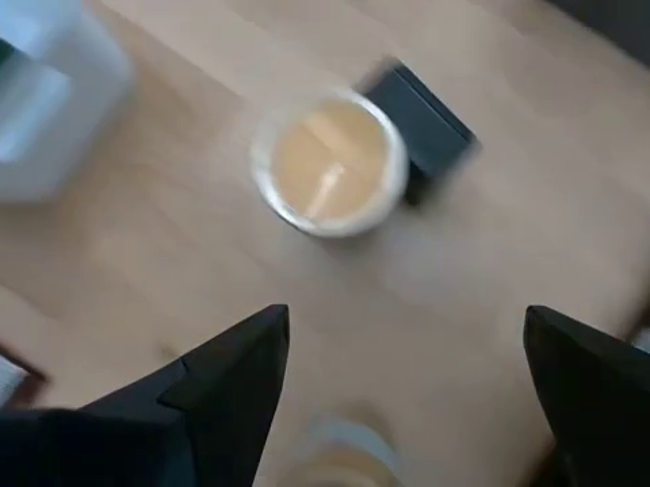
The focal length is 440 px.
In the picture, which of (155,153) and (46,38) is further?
(155,153)

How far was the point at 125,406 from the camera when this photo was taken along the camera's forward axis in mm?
62

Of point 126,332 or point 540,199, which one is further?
point 126,332

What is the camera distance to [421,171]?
199mm

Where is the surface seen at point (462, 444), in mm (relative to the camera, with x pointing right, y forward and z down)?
(84, 261, 123)

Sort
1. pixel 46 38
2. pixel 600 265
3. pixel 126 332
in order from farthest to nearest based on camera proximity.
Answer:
pixel 126 332 > pixel 600 265 > pixel 46 38

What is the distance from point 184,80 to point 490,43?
0.205 m

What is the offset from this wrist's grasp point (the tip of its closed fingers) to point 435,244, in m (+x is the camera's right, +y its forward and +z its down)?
(0.050, 0.166, -0.019)

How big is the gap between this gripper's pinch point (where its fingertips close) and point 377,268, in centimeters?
17.0

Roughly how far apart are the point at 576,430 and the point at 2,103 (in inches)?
10.79

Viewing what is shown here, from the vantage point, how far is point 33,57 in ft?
0.740

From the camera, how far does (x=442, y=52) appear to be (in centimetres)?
28.4

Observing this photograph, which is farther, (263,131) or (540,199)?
(263,131)

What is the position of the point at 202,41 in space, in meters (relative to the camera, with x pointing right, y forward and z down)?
(-0.082, 0.304, -0.137)

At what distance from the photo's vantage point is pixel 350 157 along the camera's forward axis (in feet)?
0.571

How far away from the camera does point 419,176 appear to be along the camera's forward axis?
0.682 feet

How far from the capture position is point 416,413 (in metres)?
0.266

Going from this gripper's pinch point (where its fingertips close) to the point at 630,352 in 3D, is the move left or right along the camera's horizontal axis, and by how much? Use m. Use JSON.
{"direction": "right", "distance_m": 0.034}

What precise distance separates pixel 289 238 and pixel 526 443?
0.194 meters

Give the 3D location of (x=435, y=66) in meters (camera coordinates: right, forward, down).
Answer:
(0.073, 0.284, -0.117)

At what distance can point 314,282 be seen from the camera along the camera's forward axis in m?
0.281

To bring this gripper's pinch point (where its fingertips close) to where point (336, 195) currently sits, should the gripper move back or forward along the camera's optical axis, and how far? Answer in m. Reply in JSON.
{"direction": "forward", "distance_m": 0.064}

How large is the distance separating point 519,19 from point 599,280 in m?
0.179

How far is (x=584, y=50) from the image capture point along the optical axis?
27.3 cm

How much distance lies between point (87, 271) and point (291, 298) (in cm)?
13.5

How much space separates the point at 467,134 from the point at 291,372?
176 mm

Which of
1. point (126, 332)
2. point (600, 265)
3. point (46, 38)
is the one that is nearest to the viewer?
point (46, 38)
